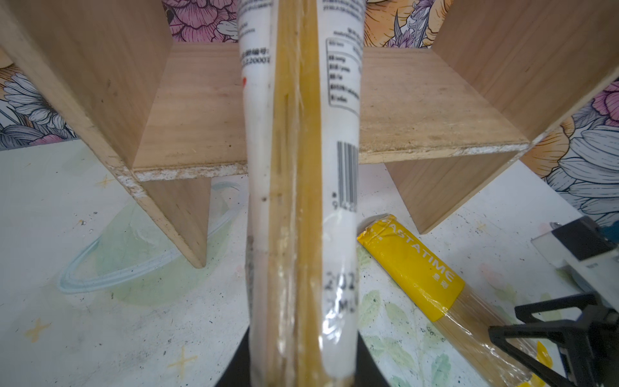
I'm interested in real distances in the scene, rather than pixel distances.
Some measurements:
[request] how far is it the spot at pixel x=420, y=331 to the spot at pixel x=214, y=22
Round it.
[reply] 60 centimetres
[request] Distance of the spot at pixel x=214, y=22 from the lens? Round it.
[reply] 41 centimetres
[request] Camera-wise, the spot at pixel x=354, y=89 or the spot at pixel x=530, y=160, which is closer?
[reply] the spot at pixel x=354, y=89
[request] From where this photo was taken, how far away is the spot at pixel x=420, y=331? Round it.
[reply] 31 centimetres
